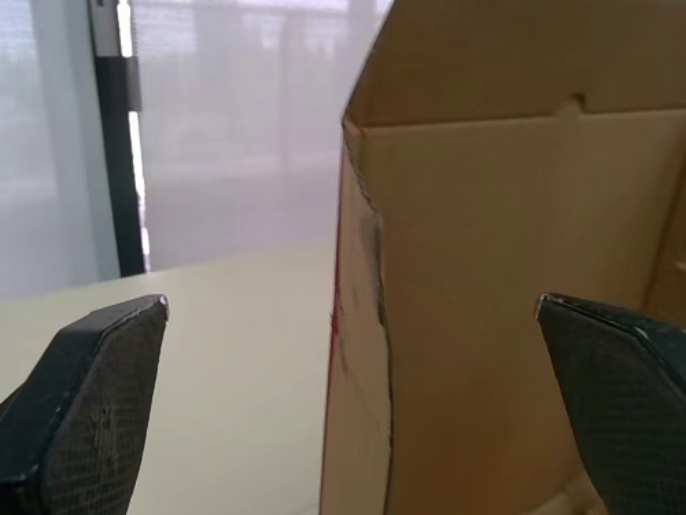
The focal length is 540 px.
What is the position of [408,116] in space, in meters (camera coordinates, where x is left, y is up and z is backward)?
(-0.015, 0.032, -0.126)

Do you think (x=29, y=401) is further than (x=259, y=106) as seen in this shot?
No

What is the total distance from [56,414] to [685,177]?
0.256 m

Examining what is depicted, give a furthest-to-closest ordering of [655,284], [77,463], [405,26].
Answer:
[655,284] > [405,26] > [77,463]

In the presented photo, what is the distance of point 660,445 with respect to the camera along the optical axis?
0.071 m

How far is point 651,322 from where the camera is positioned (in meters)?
0.079

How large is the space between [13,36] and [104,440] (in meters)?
0.670

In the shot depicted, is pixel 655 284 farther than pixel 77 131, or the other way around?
pixel 77 131

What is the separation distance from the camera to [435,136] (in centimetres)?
13.6

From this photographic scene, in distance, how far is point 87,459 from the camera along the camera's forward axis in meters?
0.063

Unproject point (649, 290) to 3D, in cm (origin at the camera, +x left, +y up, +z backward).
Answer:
(-13.4, -1.4, -24.4)

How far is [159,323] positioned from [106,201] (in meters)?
0.665

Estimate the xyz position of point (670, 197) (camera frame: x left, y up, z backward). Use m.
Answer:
(-0.137, 0.025, -0.236)

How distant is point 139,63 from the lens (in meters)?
0.666

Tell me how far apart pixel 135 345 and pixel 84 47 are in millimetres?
656

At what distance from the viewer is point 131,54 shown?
64.6 cm

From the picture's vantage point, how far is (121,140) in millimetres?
669

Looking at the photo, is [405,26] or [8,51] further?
[8,51]

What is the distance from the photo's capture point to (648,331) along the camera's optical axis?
7.7 cm

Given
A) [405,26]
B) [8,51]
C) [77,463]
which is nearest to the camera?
[77,463]

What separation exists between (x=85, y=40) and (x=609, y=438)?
2.278 feet

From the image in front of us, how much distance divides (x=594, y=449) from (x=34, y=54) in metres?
0.693

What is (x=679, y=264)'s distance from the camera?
241mm
